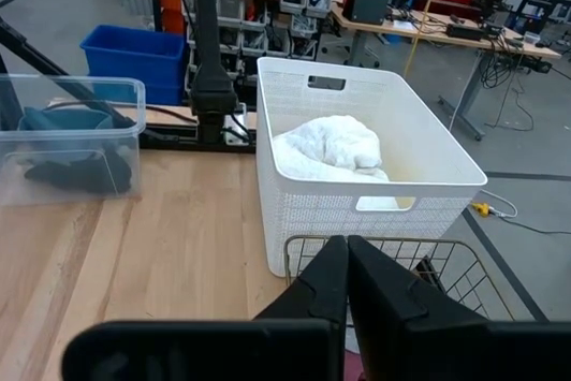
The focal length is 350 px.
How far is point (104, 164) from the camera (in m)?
0.559
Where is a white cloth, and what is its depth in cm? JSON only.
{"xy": [326, 150], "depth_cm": 60.9}
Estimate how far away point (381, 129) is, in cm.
76.7
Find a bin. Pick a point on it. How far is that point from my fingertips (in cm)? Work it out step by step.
Where the fingertips would meet: pixel (343, 249), depth ≈ 10.9 cm
Bin: pixel (53, 151), depth ≈ 51.5 cm
Forward = object depth - fingertip depth = 51.5 - 10.9 = 40.6 cm
Right of the fingertips ≈ -39.7 cm
Down from the fingertips ≈ -7.7 cm
Total distance = sqrt(forward^2 + right^2 + down^2) = sqrt(40.6^2 + (-39.7)^2 + (-7.7)^2) = 57.3 cm
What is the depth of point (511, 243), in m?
2.077
